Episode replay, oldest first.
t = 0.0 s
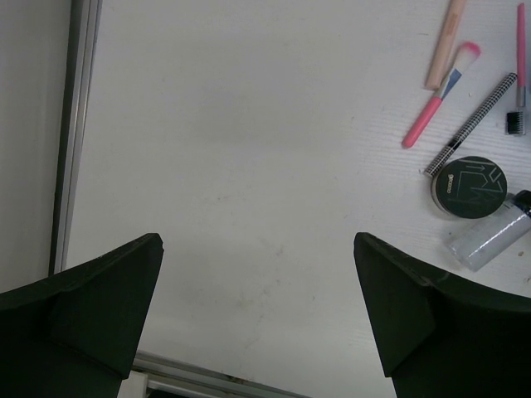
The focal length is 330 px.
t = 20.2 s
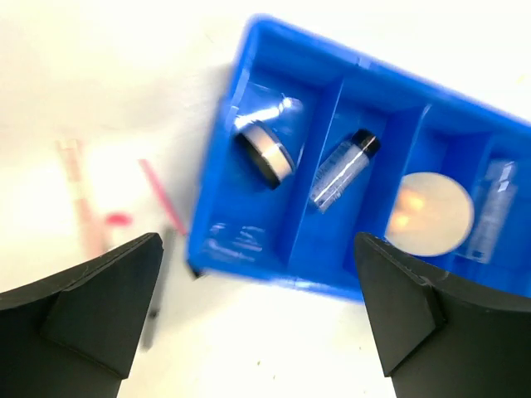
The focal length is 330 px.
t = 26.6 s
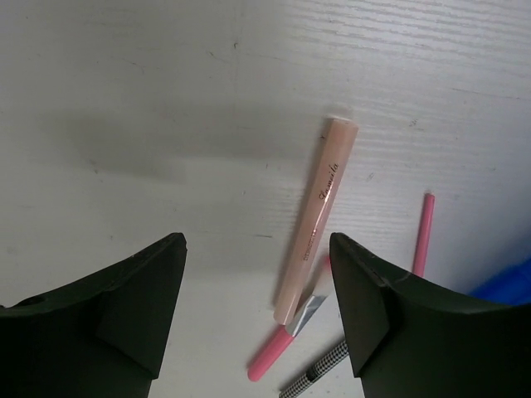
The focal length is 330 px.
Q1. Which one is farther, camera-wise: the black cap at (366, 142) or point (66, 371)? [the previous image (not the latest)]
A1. The black cap at (366, 142)

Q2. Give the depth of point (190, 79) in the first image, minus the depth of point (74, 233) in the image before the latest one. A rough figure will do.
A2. 9 centimeters

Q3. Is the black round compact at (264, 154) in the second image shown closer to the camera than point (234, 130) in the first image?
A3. Yes

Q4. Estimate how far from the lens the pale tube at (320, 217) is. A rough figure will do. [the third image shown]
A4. 18 centimeters

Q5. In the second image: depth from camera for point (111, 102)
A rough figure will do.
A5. 30 centimeters

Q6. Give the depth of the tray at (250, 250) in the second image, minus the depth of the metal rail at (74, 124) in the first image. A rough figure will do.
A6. -11 centimeters

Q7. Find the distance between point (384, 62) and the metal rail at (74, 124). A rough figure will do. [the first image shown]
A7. 40 centimeters

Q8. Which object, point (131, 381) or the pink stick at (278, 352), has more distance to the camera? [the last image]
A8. The pink stick at (278, 352)

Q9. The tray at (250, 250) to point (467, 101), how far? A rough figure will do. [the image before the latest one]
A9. 23 centimeters

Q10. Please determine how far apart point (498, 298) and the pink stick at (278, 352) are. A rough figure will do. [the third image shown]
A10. 14 centimeters

